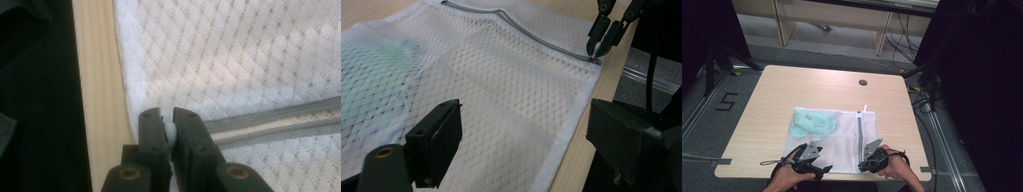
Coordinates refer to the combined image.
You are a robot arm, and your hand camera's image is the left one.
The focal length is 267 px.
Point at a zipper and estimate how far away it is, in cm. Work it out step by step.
Position in the image: (313, 116)
Edge pixels: (303, 103), (309, 136)
Apparent size = sqrt((309 - 303)^2 + (136 - 103)^2) = 34 px
Physical size: about 1.4 cm
Depth = focal length * physical size / apparent size = 267 * 1.4 / 34 = 11.0 cm
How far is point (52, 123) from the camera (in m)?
0.178
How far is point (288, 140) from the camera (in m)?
0.113
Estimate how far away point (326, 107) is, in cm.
11.4
